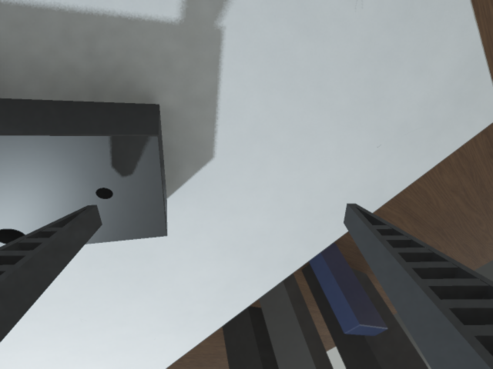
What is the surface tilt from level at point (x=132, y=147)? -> 0 degrees
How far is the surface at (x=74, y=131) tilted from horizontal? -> 88 degrees
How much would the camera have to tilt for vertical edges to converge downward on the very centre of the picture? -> 43 degrees
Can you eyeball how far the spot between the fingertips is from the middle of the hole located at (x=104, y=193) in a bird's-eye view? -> 52 mm
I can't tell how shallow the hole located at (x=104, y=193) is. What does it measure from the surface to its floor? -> 5 mm
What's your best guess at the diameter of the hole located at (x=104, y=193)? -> 7 mm
